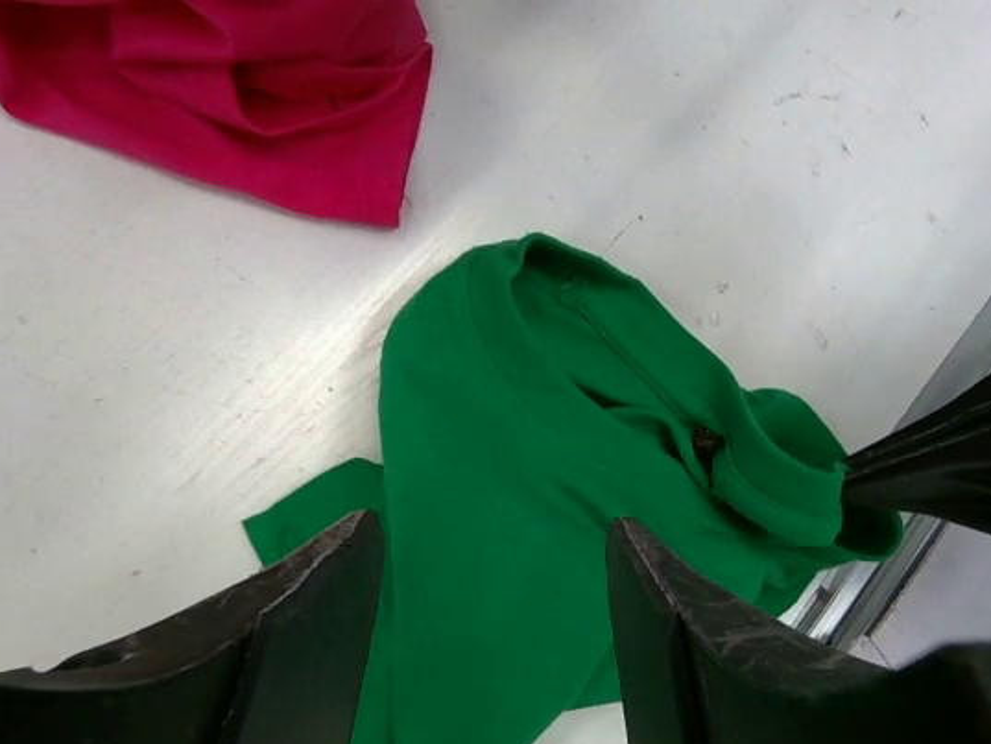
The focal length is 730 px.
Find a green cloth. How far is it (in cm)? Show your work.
Location: (545, 396)
Endpoints: (382, 362), (613, 701)
Size in the image = √((613 − 382)² + (701 − 362)²) = 410 px
Real size ≈ 15.1 cm
Distance = focal length × real size / size in the image = 730 × 15.1 / 410 = 26.9 cm
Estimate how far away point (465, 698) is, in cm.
23.0
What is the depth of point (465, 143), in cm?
30.3
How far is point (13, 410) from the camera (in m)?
0.255
